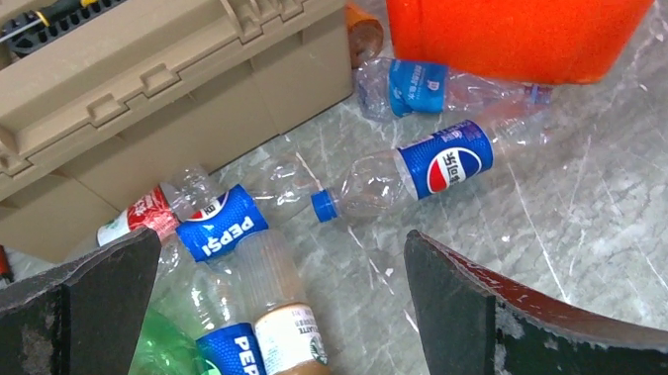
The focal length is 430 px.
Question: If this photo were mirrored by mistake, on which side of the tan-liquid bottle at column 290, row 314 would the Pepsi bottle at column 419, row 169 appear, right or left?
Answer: left

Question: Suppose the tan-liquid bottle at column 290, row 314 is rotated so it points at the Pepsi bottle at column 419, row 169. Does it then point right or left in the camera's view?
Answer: right

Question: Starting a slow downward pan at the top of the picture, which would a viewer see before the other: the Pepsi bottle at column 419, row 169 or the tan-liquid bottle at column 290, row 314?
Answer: the Pepsi bottle

